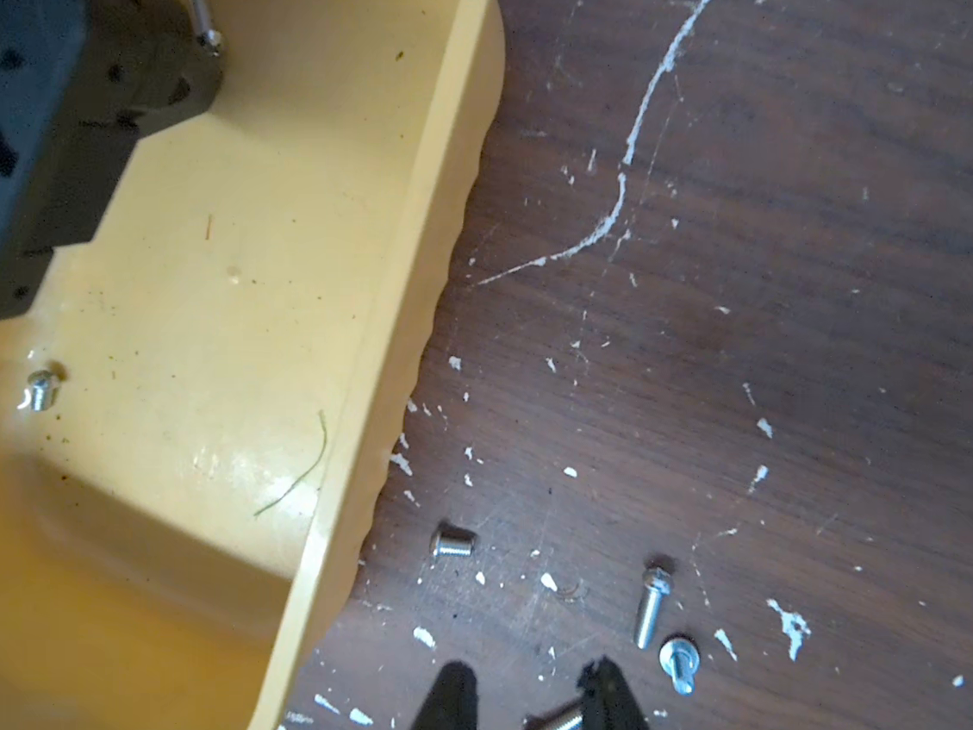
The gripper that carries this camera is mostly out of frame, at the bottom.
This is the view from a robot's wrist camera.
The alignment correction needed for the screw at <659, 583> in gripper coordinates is 0.042 metres right and 0.044 metres down.
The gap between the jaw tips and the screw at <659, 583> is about 0.093 metres.
